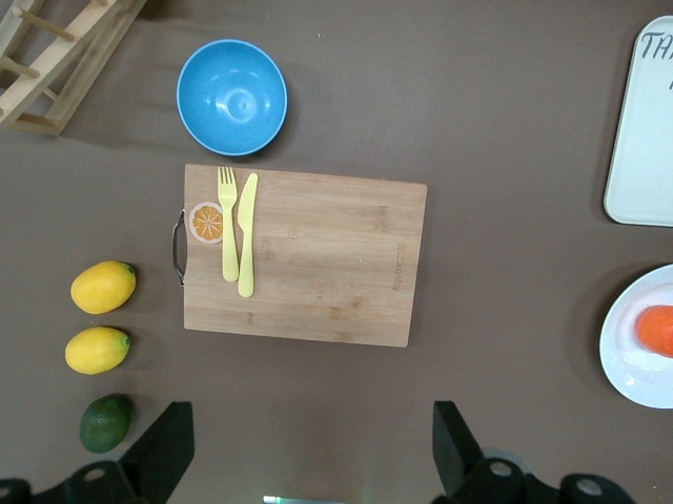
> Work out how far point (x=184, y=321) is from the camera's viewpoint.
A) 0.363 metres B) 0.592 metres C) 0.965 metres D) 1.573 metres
B
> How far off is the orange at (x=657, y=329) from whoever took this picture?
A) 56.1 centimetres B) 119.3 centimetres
A
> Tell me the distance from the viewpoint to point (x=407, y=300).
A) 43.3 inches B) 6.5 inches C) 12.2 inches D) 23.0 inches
D
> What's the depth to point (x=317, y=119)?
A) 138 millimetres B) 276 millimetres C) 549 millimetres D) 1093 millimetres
C
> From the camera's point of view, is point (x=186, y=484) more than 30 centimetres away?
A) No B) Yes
B
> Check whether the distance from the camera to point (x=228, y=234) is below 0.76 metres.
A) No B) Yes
B
